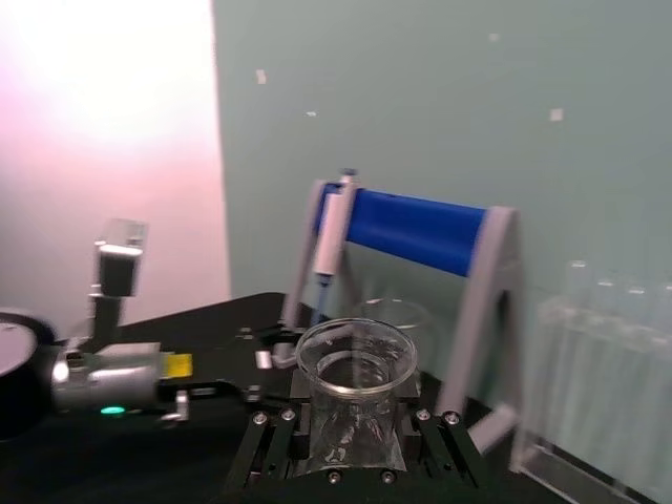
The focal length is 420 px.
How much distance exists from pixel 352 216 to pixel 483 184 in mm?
163

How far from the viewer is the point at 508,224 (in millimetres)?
376

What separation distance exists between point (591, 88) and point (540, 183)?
0.10 meters

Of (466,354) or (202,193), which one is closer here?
(466,354)

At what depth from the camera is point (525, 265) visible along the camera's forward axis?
18.36 inches

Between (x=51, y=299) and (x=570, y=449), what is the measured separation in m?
1.03

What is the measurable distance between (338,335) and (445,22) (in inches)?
18.58

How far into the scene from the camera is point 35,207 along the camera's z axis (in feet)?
2.84

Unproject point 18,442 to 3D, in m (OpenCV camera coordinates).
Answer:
(-0.349, 0.211, 0.454)

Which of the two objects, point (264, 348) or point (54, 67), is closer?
point (264, 348)

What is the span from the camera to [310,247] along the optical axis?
0.57 metres

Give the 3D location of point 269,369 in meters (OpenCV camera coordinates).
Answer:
(-0.059, 0.109, 0.383)

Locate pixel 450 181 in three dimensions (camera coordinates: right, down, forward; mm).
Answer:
(149, -90, 525)

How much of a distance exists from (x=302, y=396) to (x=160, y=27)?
3.271 ft

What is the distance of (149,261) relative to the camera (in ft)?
3.36

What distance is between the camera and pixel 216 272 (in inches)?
44.34

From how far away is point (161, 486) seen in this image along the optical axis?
0.40 meters

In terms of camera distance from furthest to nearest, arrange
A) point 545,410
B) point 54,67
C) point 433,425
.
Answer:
point 54,67
point 545,410
point 433,425

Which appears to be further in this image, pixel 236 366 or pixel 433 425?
pixel 236 366

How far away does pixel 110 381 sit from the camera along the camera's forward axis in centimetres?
33.4

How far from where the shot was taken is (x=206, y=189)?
1.05 m

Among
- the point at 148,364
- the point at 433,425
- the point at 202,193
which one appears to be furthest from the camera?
the point at 202,193

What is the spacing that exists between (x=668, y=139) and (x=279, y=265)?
0.70m
